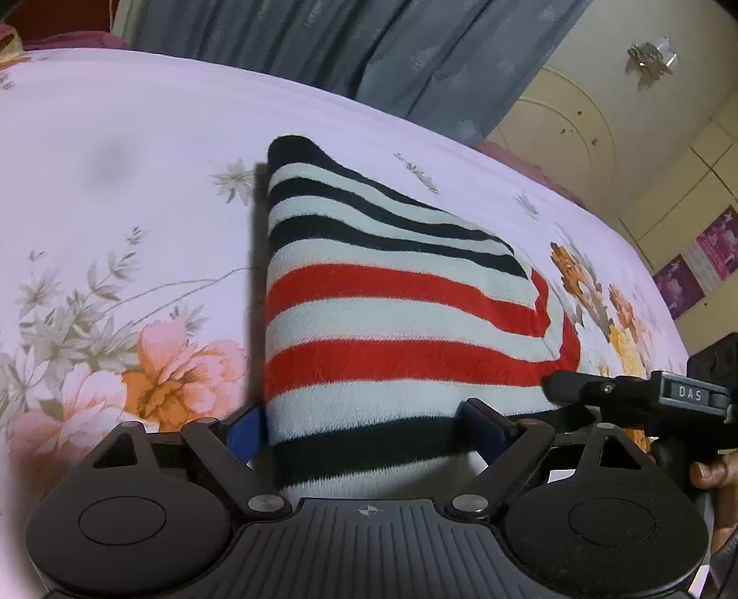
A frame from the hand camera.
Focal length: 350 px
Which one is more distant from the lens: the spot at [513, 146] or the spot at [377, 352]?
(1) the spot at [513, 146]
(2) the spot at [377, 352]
(1)

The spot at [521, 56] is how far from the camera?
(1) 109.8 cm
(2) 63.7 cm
(1)

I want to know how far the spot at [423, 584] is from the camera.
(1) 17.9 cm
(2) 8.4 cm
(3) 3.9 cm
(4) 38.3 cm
(3)

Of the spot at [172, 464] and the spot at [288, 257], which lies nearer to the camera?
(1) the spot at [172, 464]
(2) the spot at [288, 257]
(1)

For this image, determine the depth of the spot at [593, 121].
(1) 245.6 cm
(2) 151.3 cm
(2)

